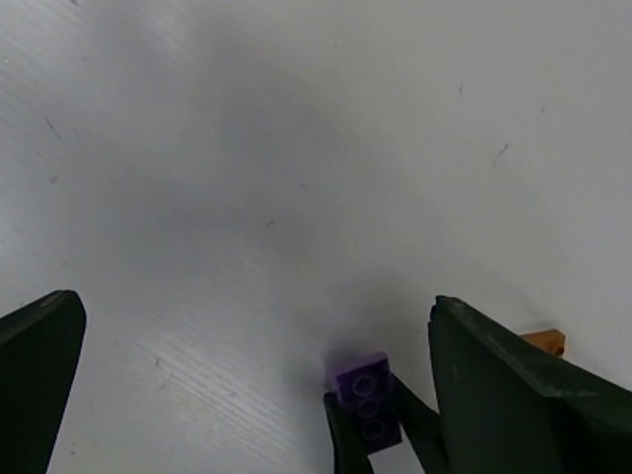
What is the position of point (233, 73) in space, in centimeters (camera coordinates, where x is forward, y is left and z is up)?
(29.2, 3.9, 7.7)

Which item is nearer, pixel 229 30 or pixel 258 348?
pixel 229 30

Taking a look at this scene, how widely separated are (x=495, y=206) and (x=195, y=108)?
0.18 meters

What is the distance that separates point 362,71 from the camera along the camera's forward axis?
12.22 inches

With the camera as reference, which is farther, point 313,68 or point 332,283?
point 332,283

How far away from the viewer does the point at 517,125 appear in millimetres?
347

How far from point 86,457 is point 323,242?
0.593ft

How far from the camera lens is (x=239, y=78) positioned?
0.963ft

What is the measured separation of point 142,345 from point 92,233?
69mm

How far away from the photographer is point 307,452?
38.5 centimetres

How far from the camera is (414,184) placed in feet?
1.12

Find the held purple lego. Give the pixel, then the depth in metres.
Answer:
(368, 391), 0.346 metres

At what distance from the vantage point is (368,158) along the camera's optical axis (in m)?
0.33

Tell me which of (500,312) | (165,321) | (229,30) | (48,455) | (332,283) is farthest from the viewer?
(500,312)

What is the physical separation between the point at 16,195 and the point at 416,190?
0.670 feet

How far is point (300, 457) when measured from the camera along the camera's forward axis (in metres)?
0.39

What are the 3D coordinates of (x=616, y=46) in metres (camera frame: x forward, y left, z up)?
(0.348, -0.163, 0.104)

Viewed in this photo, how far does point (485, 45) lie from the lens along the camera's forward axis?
32.5 cm
